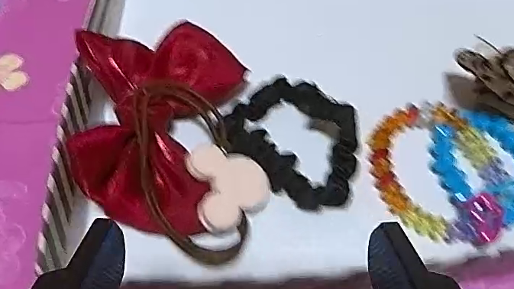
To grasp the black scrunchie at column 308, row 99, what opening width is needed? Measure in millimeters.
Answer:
Roughly 60 mm
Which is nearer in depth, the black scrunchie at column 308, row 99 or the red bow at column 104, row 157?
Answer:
The red bow
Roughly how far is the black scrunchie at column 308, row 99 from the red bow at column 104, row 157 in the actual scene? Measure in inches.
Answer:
Roughly 3.8 in
